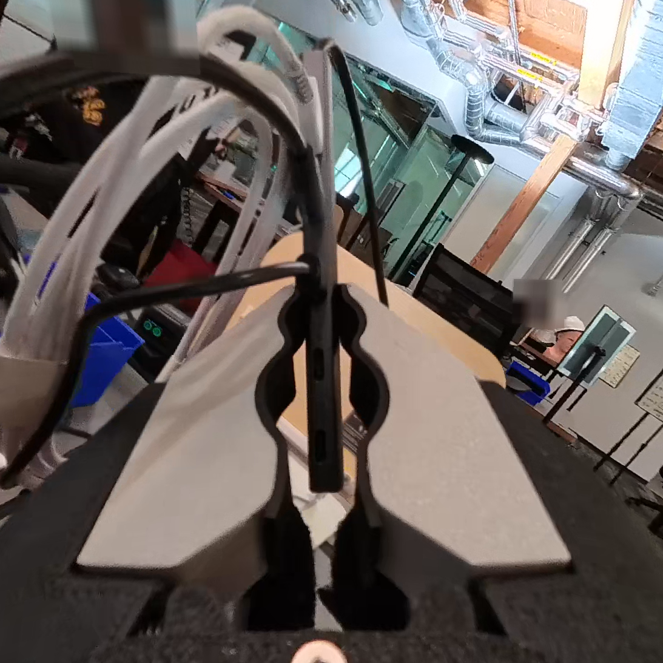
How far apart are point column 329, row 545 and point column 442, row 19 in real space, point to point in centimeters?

552.4

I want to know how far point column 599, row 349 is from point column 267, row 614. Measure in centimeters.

189.6

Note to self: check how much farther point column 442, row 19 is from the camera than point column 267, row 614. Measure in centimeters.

446.9

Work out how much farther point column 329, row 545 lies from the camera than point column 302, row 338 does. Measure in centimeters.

49.3

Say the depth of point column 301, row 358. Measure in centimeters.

55.2

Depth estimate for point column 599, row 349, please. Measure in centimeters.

194.6

